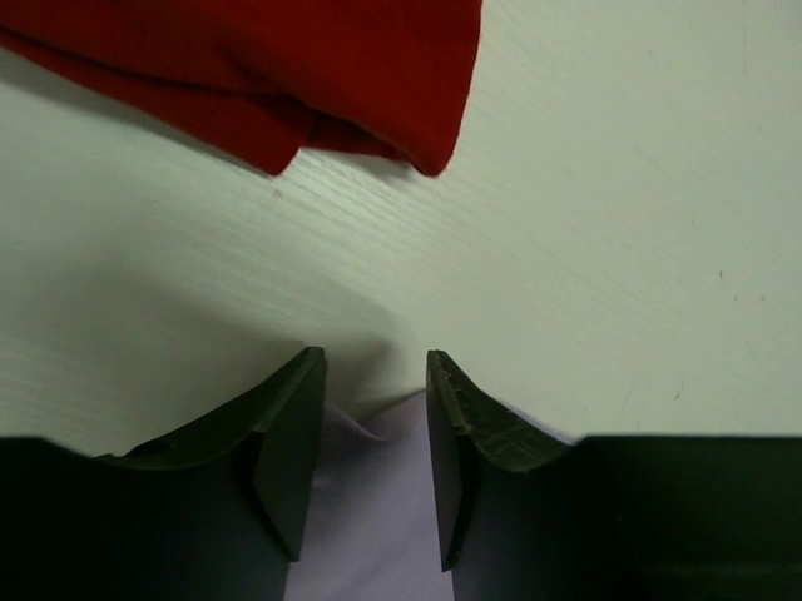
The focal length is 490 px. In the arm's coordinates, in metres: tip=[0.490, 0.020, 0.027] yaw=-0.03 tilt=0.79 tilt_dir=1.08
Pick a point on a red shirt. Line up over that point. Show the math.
Red shirt: at (288, 63)
Going straight down, the gripper lands at: (358, 348)
Error right in the picture ≈ -0.027 m
Error up in the picture ≈ 0.075 m
Picture right, in the arm's axes = (cos(yaw), sin(yaw)) = (cos(-0.03), sin(-0.03)) = (1.000, -0.030)
Picture up, in the arm's axes = (-sin(yaw), cos(yaw)) = (0.030, 1.000)
Move = error right · picture right + error up · picture up = -0.027 · (1.000, -0.030) + 0.075 · (0.030, 1.000) = (-0.025, 0.076) m
Goal = tip + move = (0.490, 0.020) + (-0.025, 0.076) = (0.465, 0.096) m
Length of the move = √((-0.025)² + 0.076²) = 0.080 m
Already lined up (within 0.02 m)? 0.080 ≥ 0.02, so no
